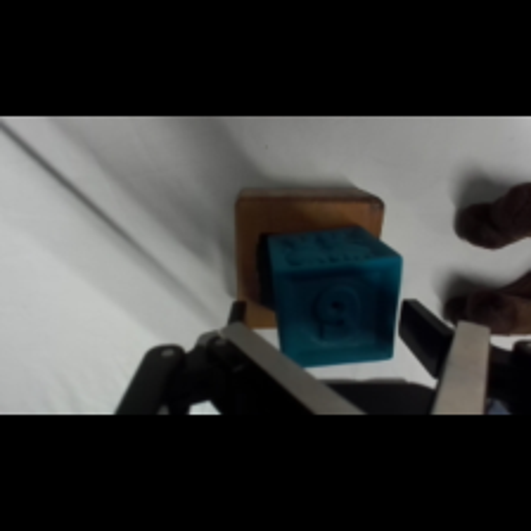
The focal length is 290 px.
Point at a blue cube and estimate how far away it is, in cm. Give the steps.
Location: (335, 292)
Endpoints: (276, 303), (399, 291)
Size in the image = √((399 − 276)² + (303 − 291)²) = 124 px
Physical size ≈ 6.0 cm
Distance = focal length × physical size / size in the image = 290 × 6.0 / 124 = 14.0 cm
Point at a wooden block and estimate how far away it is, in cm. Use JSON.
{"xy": [259, 212], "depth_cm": 16.5}
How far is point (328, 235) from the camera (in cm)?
16.2
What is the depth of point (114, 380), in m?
0.254
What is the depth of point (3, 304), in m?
0.221
